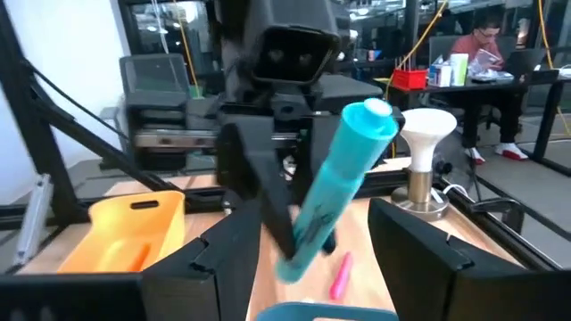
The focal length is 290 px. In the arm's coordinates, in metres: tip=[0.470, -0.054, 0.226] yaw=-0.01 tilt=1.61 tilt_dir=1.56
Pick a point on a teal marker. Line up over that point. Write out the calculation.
Teal marker: at (368, 129)
Going straight down, the gripper lands at: (319, 209)
Error right in the picture ≈ 0.016 m
Error up in the picture ≈ -0.009 m, after correcting for the viewing angle (in raw pixels, the point is above the landing spot)
Picture right, in the arm's axes = (cos(yaw), sin(yaw)) = (cos(-0.01), sin(-0.01)) = (1.000, -0.010)
Picture up, in the arm's axes = (-sin(yaw), cos(yaw)) = (0.010, 1.000)
Move = error right * picture right + error up * picture up = 0.016 * (1.000, -0.010) + (-0.009) * (0.010, 1.000) = (0.016, -0.009) m
Target = tip + move = (0.470, -0.054) + (0.016, -0.009) = (0.486, -0.063) m
Length of the move = sqrt(0.016^2 + (-0.009)^2) = 0.018 m
Lined up to begin with (within 0.02 m)? 0.018 < 0.02, so yes
